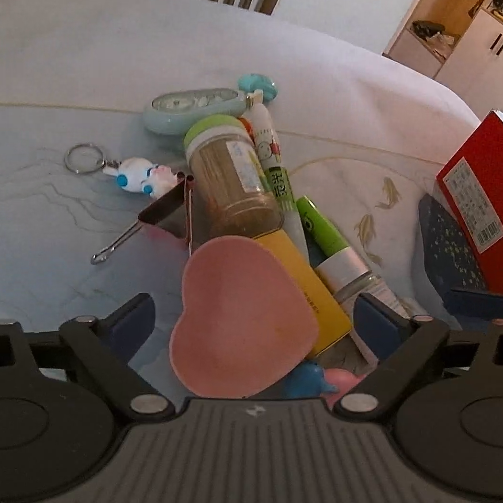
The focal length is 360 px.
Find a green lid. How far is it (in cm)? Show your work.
Position in the image: (211, 121)
Opposite edges: (185, 136), (237, 119)
Span in the image = √((237 - 185)² + (136 - 119)²) = 55 px
Real span ≈ 3.7 cm
Depth = focal length · real span / span in the image = 360 · 3.7 / 55 = 24.2 cm
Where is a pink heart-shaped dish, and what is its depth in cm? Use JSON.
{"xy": [246, 327], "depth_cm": 15.9}
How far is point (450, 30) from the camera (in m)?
2.449
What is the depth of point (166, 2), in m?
0.434
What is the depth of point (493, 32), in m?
1.842
